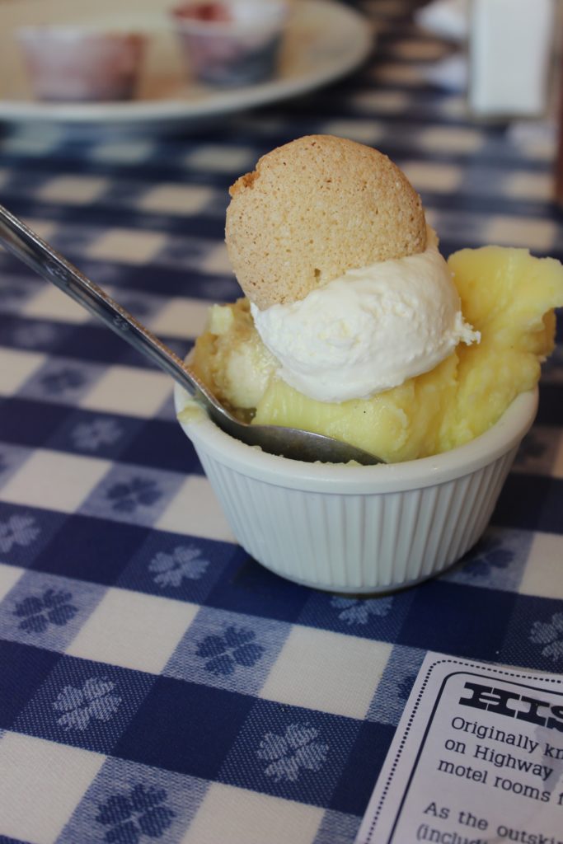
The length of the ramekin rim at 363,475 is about 81 mm.
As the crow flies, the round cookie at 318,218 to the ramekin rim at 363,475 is 64 mm.
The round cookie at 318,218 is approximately 48 mm in width.
